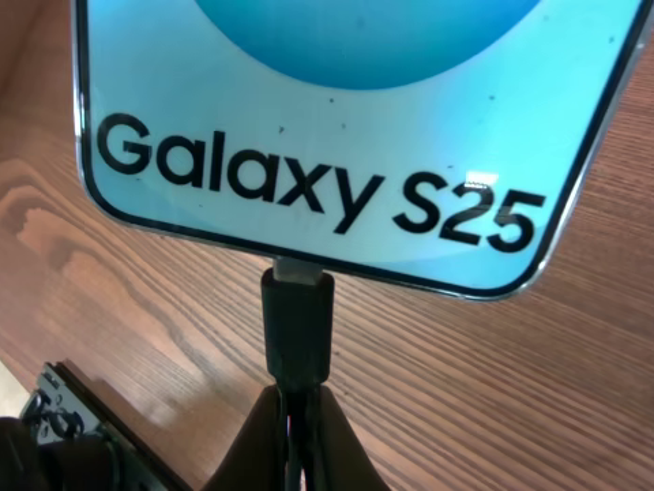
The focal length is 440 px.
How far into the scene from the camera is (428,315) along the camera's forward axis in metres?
0.329

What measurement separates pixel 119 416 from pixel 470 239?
0.471 meters

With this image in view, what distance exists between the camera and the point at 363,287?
0.354m

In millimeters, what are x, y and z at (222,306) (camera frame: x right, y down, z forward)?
(-98, 57, 407)

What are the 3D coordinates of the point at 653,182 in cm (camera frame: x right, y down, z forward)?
(20.4, -4.0, 28.9)

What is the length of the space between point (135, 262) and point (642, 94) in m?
0.462

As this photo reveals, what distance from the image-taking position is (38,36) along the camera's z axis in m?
0.662

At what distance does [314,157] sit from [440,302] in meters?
0.285

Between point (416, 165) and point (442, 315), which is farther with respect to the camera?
point (442, 315)

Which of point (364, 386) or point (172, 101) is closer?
point (172, 101)

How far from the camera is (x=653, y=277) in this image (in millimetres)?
278

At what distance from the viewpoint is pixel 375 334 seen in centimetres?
34.2

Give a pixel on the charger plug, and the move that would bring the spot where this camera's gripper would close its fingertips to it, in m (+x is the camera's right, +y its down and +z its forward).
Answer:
(299, 328), offset (0.001, -0.020, -0.015)

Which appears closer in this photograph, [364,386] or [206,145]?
[206,145]

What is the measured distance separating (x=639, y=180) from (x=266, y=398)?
30.4cm

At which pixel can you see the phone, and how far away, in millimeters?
(316, 124), 58 millimeters

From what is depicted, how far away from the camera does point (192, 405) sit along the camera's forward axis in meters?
0.399

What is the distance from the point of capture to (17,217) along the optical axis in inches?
23.08

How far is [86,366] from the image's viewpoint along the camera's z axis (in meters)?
0.468
